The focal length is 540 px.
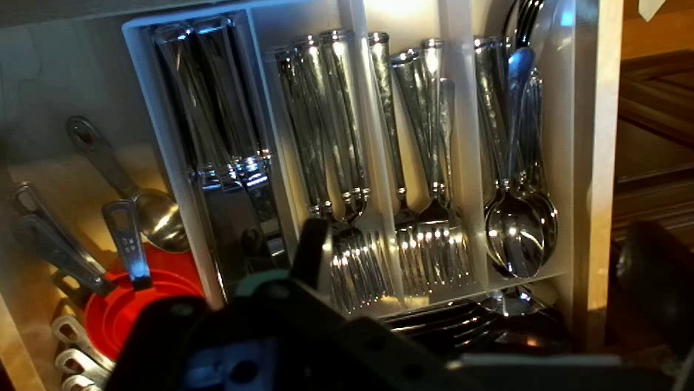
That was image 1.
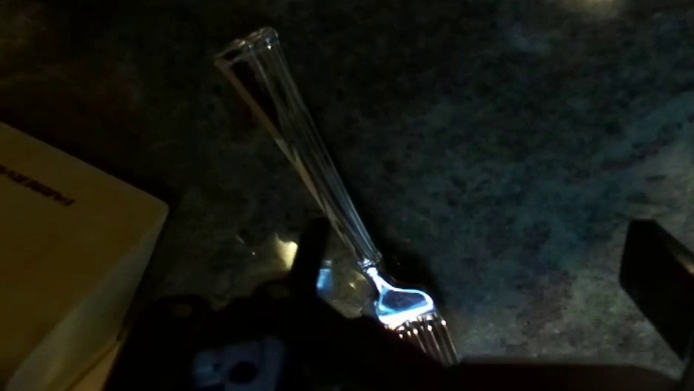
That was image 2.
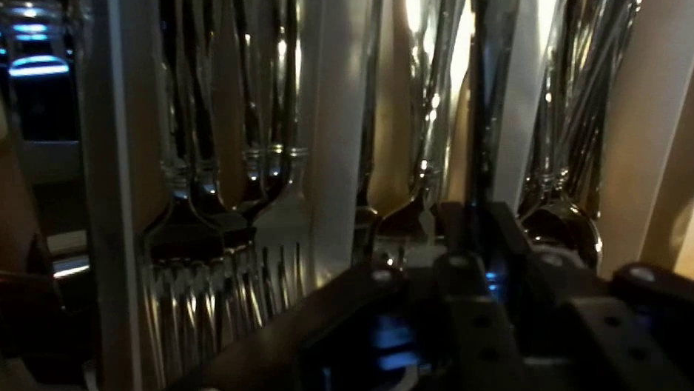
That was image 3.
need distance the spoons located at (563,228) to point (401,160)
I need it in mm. 83
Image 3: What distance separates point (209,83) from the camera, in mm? 179
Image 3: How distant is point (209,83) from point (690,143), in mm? 191
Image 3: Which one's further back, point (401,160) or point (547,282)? point (401,160)
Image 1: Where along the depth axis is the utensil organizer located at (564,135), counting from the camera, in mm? 394
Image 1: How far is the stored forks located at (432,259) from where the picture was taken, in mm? 433
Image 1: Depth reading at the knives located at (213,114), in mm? 367
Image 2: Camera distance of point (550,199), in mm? 239
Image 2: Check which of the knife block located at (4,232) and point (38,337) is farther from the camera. knife block located at (4,232)
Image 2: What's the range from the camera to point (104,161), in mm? 257
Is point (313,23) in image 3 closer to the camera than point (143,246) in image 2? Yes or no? Yes.
